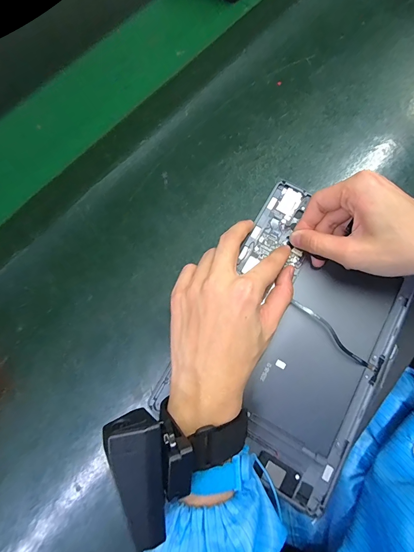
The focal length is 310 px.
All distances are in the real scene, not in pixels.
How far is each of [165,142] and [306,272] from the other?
228mm

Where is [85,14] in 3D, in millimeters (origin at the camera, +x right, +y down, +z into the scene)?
(-191, -418, 481)

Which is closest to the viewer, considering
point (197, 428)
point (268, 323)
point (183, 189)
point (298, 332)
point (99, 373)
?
point (197, 428)

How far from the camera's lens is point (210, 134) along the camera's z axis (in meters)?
0.366

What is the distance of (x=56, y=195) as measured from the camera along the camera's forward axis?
0.361 meters

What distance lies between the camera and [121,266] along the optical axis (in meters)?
0.344

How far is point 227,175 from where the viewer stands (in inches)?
13.90

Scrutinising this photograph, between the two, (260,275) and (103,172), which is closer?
(260,275)

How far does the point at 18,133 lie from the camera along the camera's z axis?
1.307 ft

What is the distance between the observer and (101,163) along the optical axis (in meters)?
0.366

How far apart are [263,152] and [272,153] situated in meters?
0.011

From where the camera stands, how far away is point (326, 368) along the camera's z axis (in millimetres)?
278

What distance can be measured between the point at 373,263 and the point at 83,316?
284 mm

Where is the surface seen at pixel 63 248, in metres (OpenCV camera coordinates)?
(-0.156, -0.032, 0.356)

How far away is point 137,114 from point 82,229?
0.520 feet

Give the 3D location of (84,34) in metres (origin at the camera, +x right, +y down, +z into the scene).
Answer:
(-0.198, -0.398, 0.498)

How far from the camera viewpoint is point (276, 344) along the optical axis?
289mm

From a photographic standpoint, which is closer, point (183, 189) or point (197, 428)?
point (197, 428)

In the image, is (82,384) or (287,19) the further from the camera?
(287,19)

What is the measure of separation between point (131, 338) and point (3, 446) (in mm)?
145

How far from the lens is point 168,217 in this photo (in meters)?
0.348

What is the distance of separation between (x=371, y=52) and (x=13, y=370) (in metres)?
0.558

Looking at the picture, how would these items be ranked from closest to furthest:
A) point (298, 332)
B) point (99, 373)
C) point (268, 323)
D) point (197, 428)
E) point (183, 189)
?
point (197, 428) < point (268, 323) < point (298, 332) < point (99, 373) < point (183, 189)
